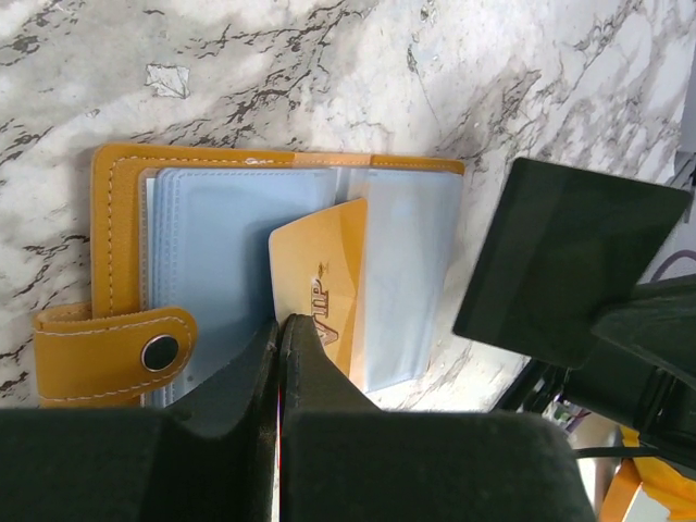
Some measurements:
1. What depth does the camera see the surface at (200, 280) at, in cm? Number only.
12.6
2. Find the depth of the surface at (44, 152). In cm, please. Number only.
9.9
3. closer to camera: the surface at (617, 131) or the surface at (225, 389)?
surface at (225, 389)
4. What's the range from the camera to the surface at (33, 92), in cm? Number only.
9.5
